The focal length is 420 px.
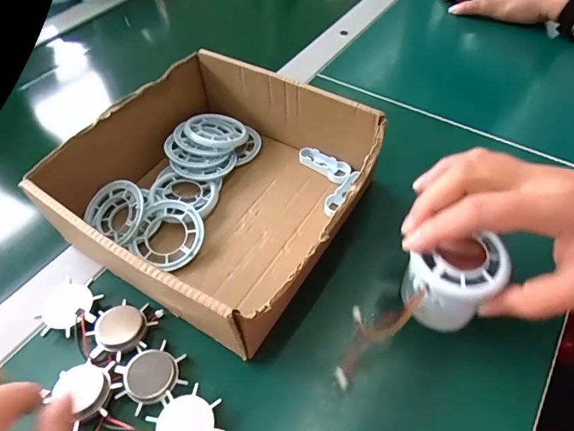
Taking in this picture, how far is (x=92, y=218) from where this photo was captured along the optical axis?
0.333m

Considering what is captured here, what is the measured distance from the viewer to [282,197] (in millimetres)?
357

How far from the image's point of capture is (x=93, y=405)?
246 millimetres

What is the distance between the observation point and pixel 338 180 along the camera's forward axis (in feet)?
1.179

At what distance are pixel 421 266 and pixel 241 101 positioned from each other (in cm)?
22.8

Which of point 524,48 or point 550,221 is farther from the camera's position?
point 524,48

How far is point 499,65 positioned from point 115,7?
22.59 inches

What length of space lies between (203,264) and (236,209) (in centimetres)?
5.9

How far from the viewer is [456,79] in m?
0.597

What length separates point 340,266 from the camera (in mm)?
334

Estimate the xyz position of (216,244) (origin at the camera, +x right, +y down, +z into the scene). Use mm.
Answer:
(-55, 22, 326)

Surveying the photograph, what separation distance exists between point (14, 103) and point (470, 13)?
1004mm

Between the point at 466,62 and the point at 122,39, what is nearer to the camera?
the point at 466,62

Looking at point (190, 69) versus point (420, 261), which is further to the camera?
point (190, 69)

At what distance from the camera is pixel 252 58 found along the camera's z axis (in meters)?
1.052

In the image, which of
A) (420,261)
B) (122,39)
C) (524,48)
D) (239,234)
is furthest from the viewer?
(122,39)

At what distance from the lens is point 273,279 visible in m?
0.306

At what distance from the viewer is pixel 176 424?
0.241m

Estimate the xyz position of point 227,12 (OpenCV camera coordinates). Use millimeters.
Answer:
(-135, -464, 949)

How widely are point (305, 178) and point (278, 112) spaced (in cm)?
6.3

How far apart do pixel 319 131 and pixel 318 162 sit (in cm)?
3.0

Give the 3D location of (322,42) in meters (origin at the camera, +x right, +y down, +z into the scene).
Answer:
(0.046, -0.227, 0.545)

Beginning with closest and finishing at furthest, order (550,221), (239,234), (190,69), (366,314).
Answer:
(550,221)
(366,314)
(239,234)
(190,69)
